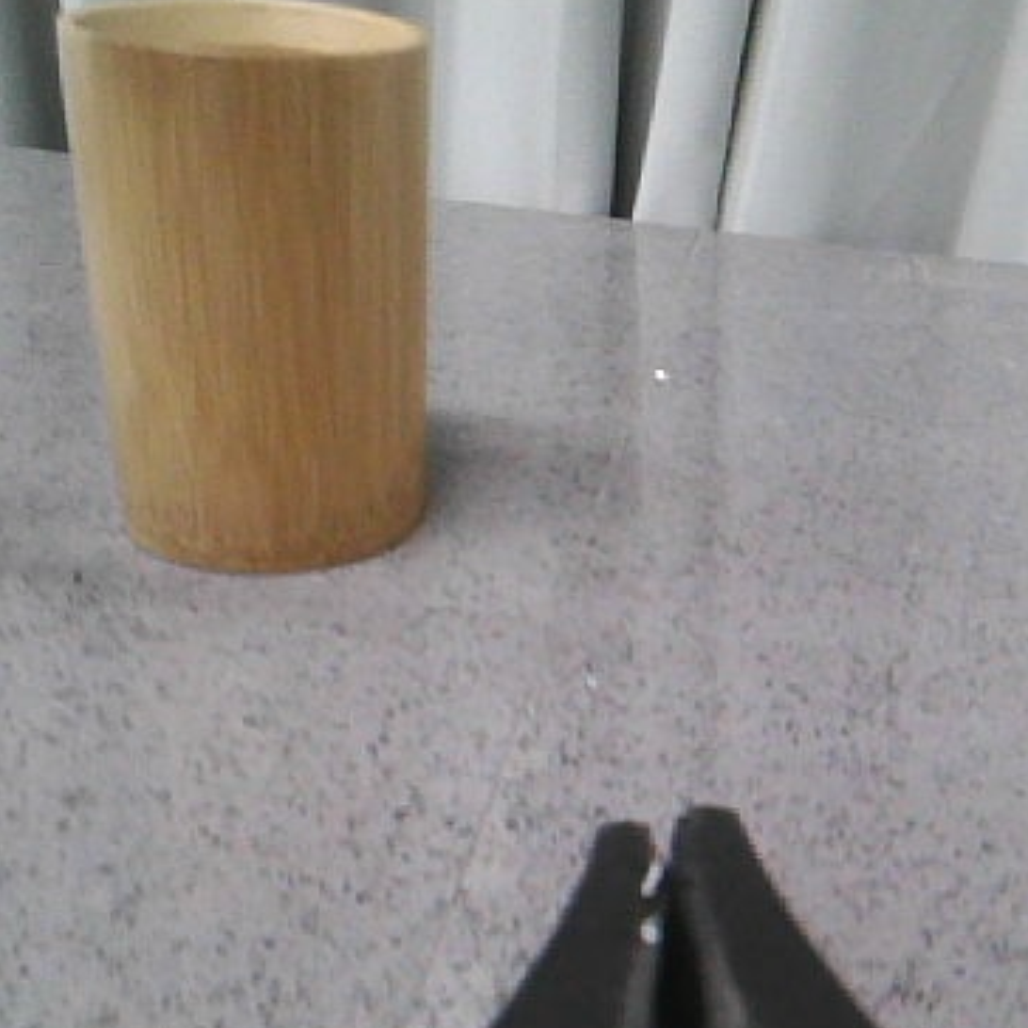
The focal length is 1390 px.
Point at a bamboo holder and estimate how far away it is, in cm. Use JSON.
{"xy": [247, 281], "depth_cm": 31.2}
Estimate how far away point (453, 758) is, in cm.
29.3
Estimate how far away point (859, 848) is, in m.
0.278
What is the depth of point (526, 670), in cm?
32.4
